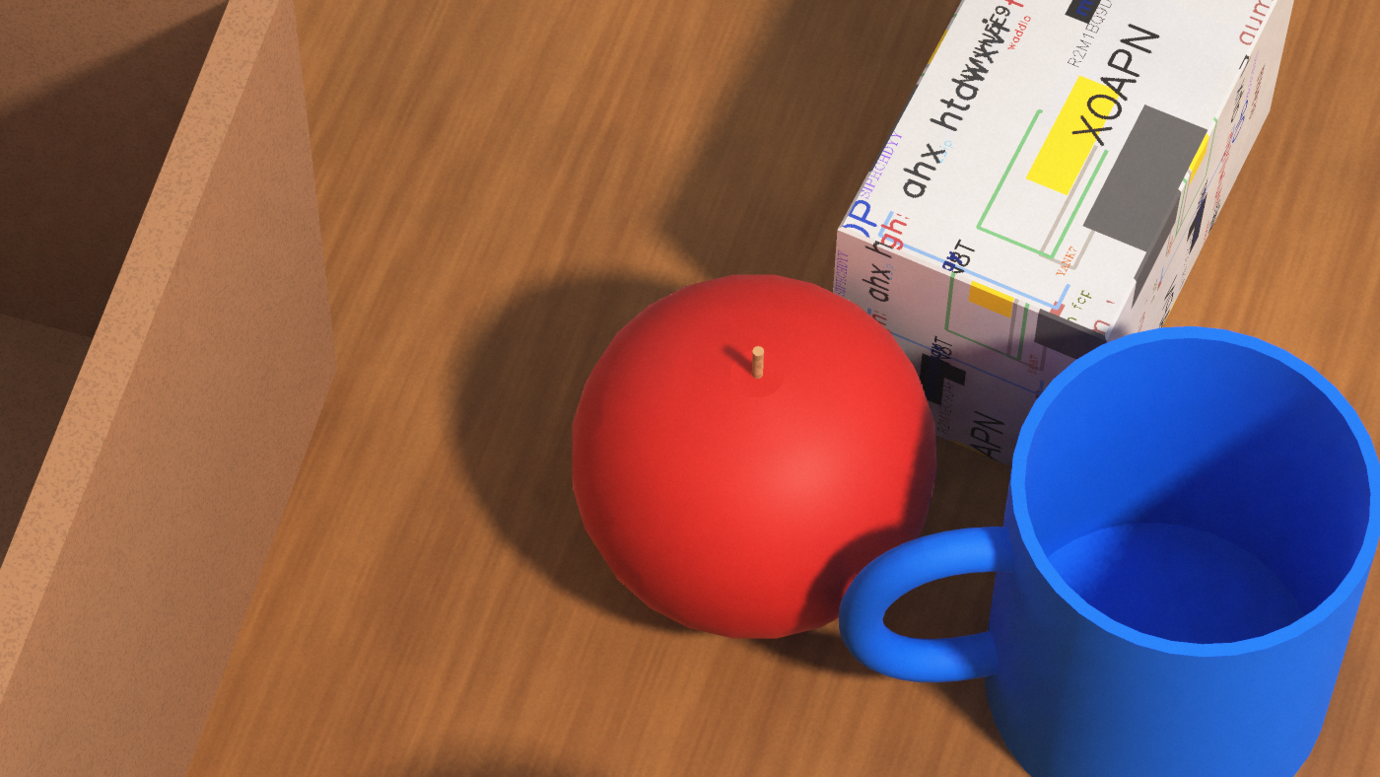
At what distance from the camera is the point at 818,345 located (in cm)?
103.7

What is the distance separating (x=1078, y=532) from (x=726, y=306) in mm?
110

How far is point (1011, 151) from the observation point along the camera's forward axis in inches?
41.79

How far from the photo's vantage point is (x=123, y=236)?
107.1cm

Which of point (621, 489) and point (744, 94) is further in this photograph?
point (744, 94)

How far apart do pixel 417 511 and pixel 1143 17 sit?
0.21 metres

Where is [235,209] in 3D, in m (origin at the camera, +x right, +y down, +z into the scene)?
(-0.096, -0.038, 0.976)

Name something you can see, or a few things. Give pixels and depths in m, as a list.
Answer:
- box (1052,189): 1.057 m

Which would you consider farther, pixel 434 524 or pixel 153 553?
pixel 434 524

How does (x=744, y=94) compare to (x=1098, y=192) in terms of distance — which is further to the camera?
(x=744, y=94)

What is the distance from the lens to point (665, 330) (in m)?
1.04

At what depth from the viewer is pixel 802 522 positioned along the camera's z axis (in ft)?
3.37

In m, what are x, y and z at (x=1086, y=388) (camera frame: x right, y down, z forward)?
(0.088, 0.000, 1.024)

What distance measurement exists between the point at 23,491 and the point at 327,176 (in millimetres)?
113

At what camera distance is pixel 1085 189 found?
3.467 feet

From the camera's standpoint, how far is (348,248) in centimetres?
113.6

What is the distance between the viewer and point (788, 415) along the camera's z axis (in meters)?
1.03

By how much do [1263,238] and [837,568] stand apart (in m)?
0.17
